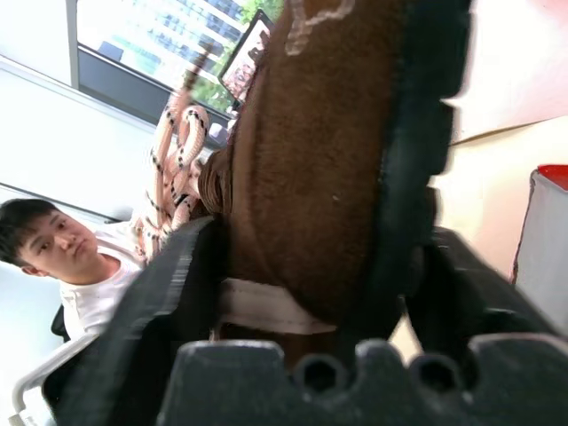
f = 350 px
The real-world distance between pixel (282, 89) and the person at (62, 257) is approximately 95.8 cm.
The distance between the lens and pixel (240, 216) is 7.9 cm.
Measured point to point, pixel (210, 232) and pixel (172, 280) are 2.1 cm apart.
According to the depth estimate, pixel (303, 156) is 7.2 cm from the camera.
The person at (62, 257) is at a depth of 85.3 cm.
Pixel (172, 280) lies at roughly 6.7 cm from the camera.
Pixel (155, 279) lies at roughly 6.7 cm from the camera.
